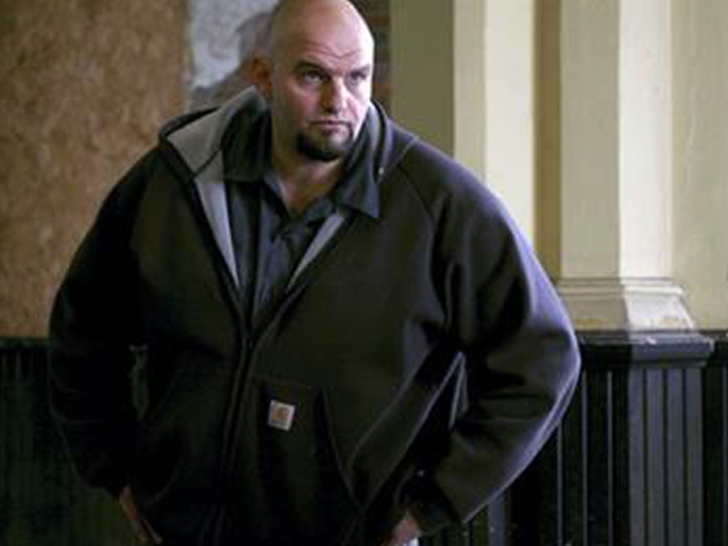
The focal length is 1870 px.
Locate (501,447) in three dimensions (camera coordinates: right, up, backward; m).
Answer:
(0.21, -0.27, -2.89)

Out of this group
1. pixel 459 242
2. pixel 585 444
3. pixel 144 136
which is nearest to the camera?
pixel 459 242

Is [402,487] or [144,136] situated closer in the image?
[402,487]

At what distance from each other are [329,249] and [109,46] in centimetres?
464

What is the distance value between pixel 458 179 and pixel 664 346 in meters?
1.92

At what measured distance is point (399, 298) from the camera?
2.86 metres

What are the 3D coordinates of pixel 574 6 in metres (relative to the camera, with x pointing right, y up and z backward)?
(0.55, 0.70, -4.86)

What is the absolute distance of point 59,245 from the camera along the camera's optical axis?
7.31 meters

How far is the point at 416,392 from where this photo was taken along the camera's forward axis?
2909mm

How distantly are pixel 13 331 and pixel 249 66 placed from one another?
4.47 m

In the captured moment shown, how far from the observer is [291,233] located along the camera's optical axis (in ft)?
9.55

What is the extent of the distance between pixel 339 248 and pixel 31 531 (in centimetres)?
473

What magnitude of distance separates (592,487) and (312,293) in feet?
6.65

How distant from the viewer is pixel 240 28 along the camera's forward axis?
24.6ft

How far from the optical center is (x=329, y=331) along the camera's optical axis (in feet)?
9.35

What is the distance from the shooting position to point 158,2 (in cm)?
739

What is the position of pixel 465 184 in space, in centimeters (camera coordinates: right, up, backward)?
(16, 14, -295)

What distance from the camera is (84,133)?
731 cm

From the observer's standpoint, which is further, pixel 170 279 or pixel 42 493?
pixel 42 493

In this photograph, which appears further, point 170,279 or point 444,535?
point 444,535

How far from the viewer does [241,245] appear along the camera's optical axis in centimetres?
292

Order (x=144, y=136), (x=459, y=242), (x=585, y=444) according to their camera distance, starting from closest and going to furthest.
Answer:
1. (x=459, y=242)
2. (x=585, y=444)
3. (x=144, y=136)

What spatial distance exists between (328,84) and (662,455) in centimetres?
225
